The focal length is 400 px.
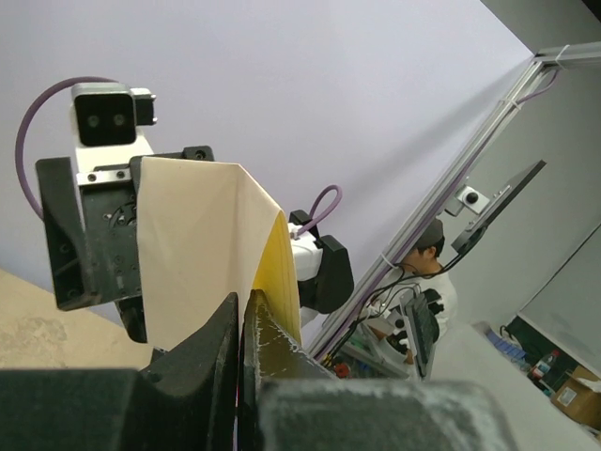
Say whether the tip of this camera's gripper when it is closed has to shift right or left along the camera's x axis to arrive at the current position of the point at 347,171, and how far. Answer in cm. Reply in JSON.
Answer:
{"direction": "right", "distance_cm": 11.5}

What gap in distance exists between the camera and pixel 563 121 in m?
2.659

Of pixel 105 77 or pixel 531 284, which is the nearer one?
pixel 105 77

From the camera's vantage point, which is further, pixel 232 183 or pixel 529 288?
pixel 529 288

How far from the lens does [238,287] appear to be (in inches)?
6.13

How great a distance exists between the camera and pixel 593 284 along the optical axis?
9.654 ft

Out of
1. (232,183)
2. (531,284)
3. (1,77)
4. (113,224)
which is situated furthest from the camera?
(531,284)

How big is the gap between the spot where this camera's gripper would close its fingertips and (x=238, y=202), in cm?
3.7

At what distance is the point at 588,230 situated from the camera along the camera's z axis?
3.027m

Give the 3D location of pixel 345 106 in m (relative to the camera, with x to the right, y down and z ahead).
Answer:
(0.085, -0.232, 0.801)

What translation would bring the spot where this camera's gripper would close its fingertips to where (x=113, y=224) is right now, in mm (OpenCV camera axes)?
(-113, -27, 128)

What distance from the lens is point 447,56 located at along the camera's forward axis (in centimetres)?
80.9

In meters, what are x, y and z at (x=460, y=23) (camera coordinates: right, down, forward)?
(0.303, -0.384, 0.794)

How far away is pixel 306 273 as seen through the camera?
0.520 meters

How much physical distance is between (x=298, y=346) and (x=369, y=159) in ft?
2.551

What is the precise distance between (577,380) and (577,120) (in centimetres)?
161.3

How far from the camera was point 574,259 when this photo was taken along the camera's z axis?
3.111 metres

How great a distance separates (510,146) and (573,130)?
437 millimetres

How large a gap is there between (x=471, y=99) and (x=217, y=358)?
0.888 m

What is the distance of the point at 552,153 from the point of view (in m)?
2.722

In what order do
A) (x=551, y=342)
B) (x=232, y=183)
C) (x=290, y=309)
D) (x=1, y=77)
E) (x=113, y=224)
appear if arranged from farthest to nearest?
(x=551, y=342) → (x=1, y=77) → (x=113, y=224) → (x=232, y=183) → (x=290, y=309)

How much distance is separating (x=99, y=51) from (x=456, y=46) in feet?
2.200

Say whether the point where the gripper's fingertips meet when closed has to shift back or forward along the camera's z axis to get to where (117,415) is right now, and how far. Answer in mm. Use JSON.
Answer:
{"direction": "back", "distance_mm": 117}

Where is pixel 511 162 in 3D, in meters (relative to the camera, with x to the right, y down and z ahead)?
(1.334, -0.403, 2.674)

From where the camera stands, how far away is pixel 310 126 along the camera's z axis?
31.48 inches

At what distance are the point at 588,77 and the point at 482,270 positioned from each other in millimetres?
1349

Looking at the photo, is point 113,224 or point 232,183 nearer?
point 232,183
